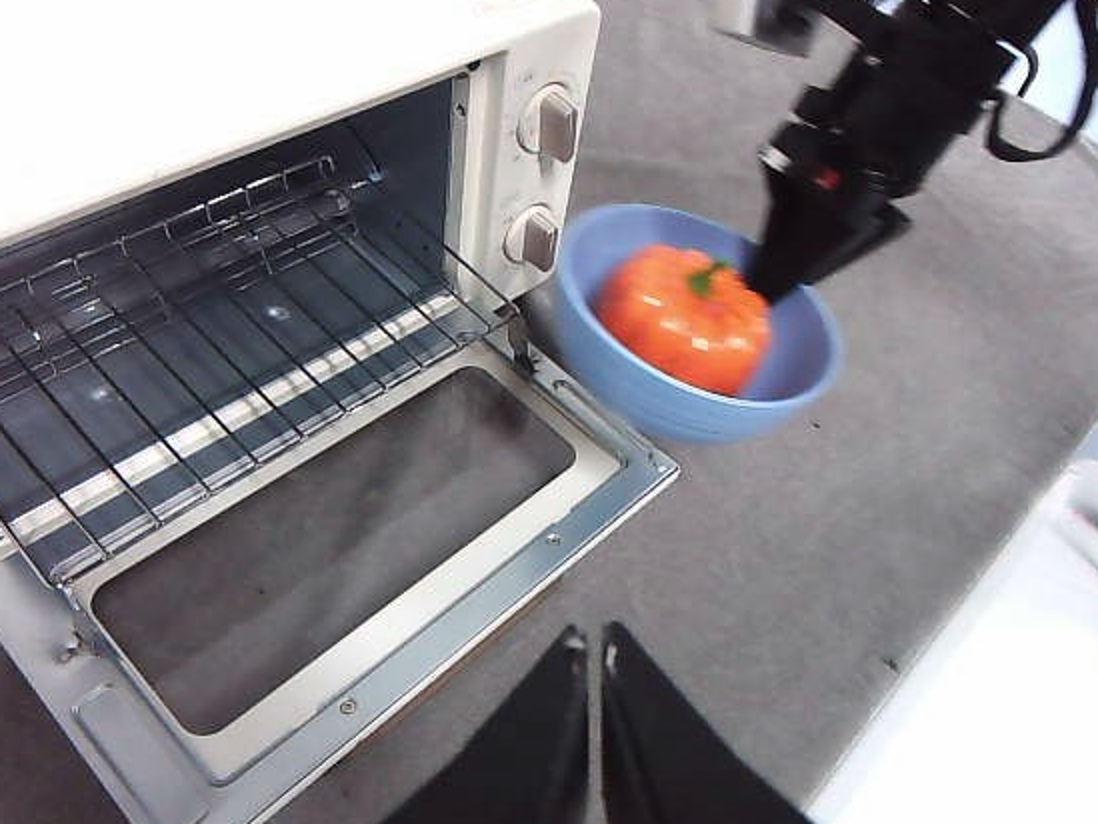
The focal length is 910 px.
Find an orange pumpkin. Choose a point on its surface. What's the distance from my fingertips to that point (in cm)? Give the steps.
Where the fingertips would meet: pixel (603, 652), depth: about 12.3 cm
Orange pumpkin: pixel (675, 305), depth: about 46.1 cm
Forward = object depth - fingertip depth = 46.1 - 12.3 = 33.8 cm
Right of the fingertips: about 3.9 cm
Down from the fingertips: about -9.6 cm
Total distance = sqrt(forward^2 + right^2 + down^2) = sqrt(33.8^2 + 3.9^2 + (-9.6)^2) = 35.4 cm
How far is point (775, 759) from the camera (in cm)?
44.2
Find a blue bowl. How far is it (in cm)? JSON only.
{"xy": [801, 365], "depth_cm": 48.7}
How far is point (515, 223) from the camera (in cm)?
50.9
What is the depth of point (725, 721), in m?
0.45
